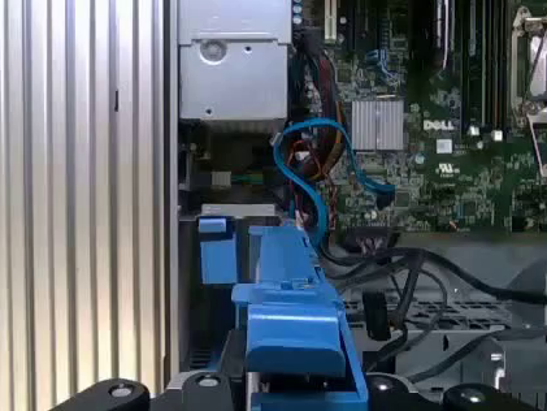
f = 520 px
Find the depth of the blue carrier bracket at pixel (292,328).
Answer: 121 mm
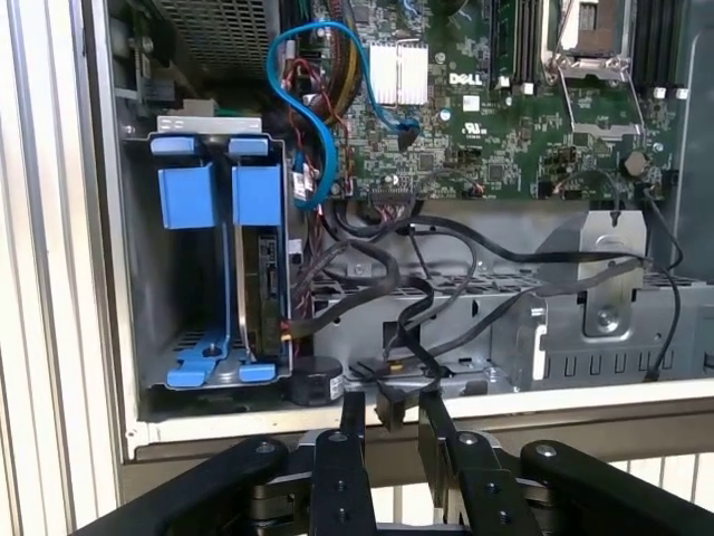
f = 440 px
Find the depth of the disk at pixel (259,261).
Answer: 208 mm
